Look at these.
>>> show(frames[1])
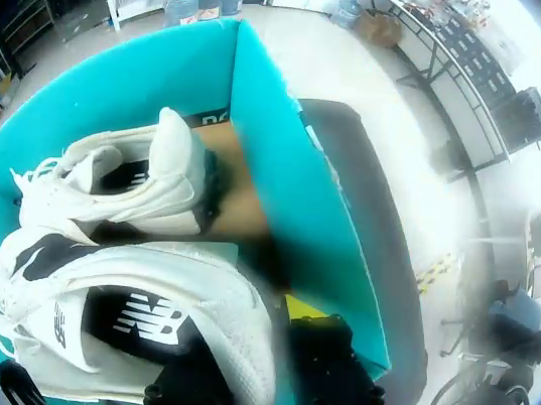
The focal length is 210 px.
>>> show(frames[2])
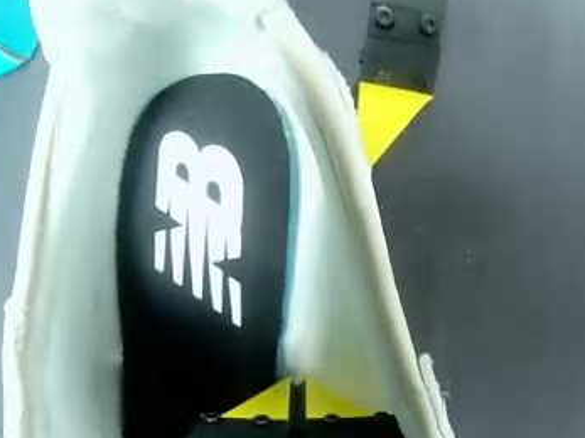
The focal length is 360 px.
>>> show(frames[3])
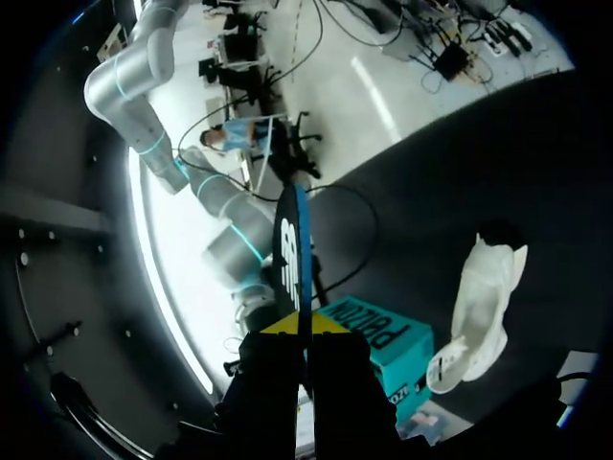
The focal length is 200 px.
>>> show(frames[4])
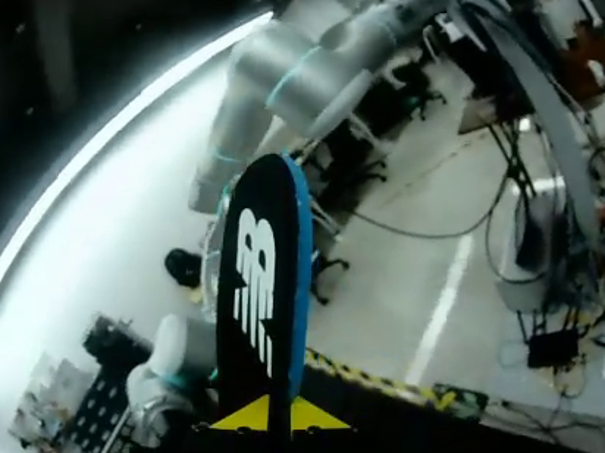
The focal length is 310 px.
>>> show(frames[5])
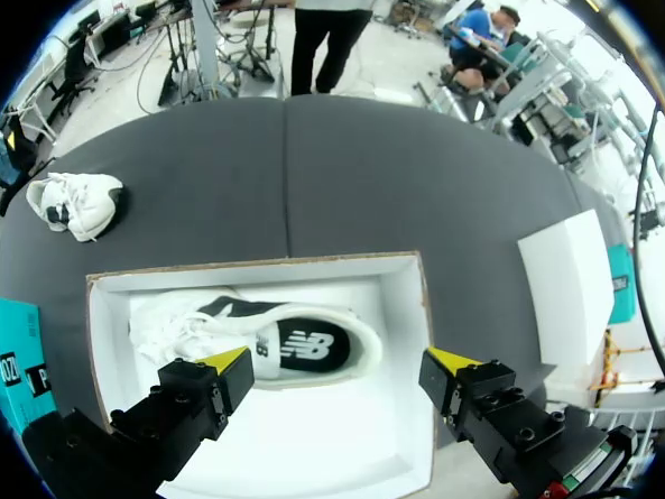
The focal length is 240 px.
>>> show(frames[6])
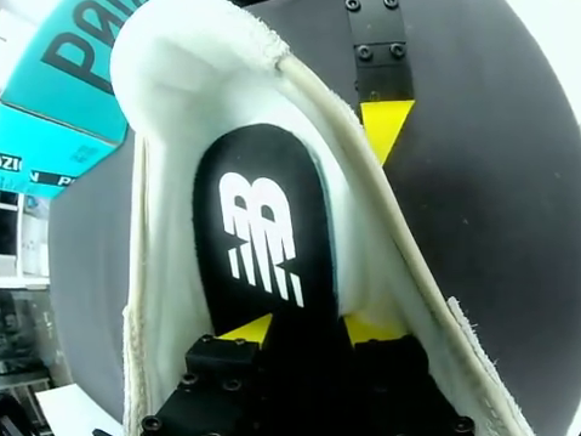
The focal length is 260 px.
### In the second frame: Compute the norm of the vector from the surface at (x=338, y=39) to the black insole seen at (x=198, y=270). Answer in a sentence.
The direct distance between the surface at (x=338, y=39) and the black insole seen at (x=198, y=270) works out to 11.6 cm.

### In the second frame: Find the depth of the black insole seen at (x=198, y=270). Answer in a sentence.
From where the picture was taken, the black insole seen at (x=198, y=270) is about 11.6 cm away.

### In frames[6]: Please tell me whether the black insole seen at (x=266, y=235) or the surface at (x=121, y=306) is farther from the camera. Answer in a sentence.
Looking at the black insole seen at (x=266, y=235) and the surface at (x=121, y=306), the one further back is the surface at (x=121, y=306).

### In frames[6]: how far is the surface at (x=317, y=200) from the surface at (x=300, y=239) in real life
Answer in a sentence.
The surface at (x=300, y=239) and the surface at (x=317, y=200) are 1.8 cm apart.

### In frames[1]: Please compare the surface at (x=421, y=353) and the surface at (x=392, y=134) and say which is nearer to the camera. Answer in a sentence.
In the comparison between the surface at (x=421, y=353) and the surface at (x=392, y=134), the closer to the camera is the surface at (x=421, y=353).

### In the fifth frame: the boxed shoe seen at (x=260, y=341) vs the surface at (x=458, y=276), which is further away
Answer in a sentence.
From the camera's viewpoint, the farther of the boxed shoe seen at (x=260, y=341) and the surface at (x=458, y=276) is the surface at (x=458, y=276).

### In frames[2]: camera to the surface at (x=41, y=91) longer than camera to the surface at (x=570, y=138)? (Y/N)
Y

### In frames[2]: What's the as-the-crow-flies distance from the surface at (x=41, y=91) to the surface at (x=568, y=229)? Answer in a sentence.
Measured in 3D, the distance from the surface at (x=41, y=91) to the surface at (x=568, y=229) is 30.8 cm.

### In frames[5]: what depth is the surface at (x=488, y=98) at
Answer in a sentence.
From where the picture was taken, the surface at (x=488, y=98) is about 113.8 cm away.

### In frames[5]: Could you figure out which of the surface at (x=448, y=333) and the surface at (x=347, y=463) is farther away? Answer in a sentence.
Comparing how far the surface at (x=448, y=333) and the surface at (x=347, y=463) are from the camera, the farther is the surface at (x=448, y=333).

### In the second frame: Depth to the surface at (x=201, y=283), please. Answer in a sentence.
Measured from the camera, the surface at (x=201, y=283) is 11.5 cm away.

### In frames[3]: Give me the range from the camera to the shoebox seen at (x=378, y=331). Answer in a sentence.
The z-distance from the camera to the shoebox seen at (x=378, y=331) is 43.6 cm.

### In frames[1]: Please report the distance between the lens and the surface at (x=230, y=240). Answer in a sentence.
From the lens, the surface at (x=230, y=240) is about 23.2 cm away.

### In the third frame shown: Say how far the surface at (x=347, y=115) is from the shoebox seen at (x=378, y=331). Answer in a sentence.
From the surface at (x=347, y=115) to the shoebox seen at (x=378, y=331) it is 159.8 cm.

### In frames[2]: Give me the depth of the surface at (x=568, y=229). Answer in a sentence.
The surface at (x=568, y=229) lies at roughly 12.1 cm from the camera.

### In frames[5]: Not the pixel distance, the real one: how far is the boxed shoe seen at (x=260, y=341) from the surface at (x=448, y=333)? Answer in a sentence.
The estimated distance from the surface at (x=448, y=333) to the boxed shoe seen at (x=260, y=341) is 27.7 cm.

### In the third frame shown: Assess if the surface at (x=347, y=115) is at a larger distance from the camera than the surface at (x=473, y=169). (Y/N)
Y

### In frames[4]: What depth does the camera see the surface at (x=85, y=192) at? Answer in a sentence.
Measured from the camera, the surface at (x=85, y=192) is 258.3 cm away.

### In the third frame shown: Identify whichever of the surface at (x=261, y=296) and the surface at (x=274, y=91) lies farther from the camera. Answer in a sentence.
Between the surface at (x=261, y=296) and the surface at (x=274, y=91), the greater distance from the camera belongs to the surface at (x=274, y=91).

